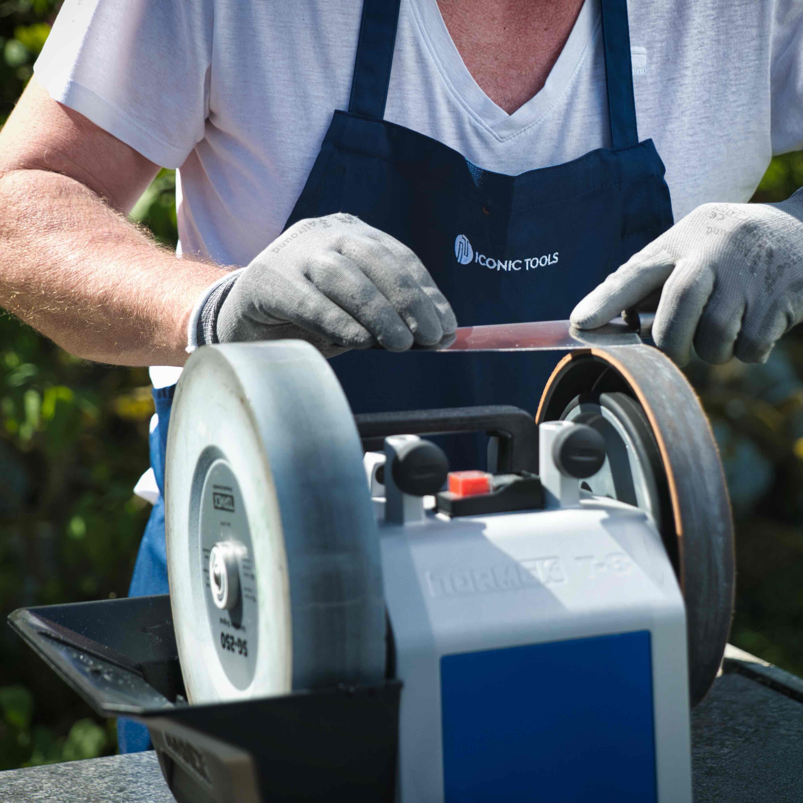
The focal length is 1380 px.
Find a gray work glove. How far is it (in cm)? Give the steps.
Location: (328, 291)
Edge pixels: (202, 301), (436, 289)
Size in pixels = √((436 - 202)² + (301 - 289)²) = 234 px
Physical size ≈ 18.6 cm
Depth = focal length × physical size / size in pixels = 1380 × 18.6 / 234 = 109.7 cm
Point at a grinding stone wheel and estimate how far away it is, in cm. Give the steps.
Location: (270, 527)
Edge pixels: (251, 344), (286, 690)
Size in pixels = √((286 - 251)² + (690 - 344)²) = 348 px
Physical size ≈ 22.2 cm
Depth = focal length × physical size / size in pixels = 1380 × 22.2 / 348 = 88.0 cm
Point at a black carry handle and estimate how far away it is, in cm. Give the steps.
Location: (458, 421)
Edge pixels: (354, 419), (537, 438)
Size in pixels = √((537 - 354)² + (438 - 419)²) = 184 px
Physical size ≈ 13.5 cm
Depth = focal length × physical size / size in pixels = 1380 × 13.5 / 184 = 101.2 cm
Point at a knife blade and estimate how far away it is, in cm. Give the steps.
Location: (550, 336)
Edge pixels: (429, 348), (650, 329)
Size in pixels = √((650 - 429)² + (348 - 329)²) = 222 px
Physical size ≈ 18.6 cm
Depth = focal length × physical size / size in pixels = 1380 × 18.6 / 222 = 115.6 cm
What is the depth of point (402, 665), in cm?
86.2
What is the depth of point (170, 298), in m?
1.224
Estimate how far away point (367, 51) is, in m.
1.365
